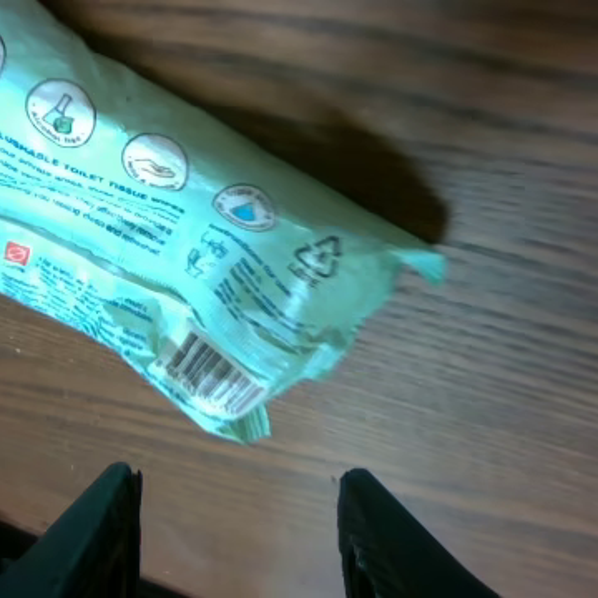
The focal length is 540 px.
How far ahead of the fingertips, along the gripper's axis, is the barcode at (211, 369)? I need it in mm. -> Something like 36 mm.
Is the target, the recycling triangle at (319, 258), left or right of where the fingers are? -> Right, no doubt.
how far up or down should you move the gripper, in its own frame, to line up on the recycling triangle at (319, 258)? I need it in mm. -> It's 36 mm up.
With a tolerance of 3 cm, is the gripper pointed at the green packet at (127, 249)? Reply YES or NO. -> NO
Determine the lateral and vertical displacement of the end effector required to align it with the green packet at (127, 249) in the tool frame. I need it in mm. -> You'd move 26 mm left and 33 mm up.
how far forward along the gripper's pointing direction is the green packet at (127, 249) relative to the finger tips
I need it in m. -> 0.034 m from the fingertips.
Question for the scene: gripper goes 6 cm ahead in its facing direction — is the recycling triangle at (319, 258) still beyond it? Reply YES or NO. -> NO
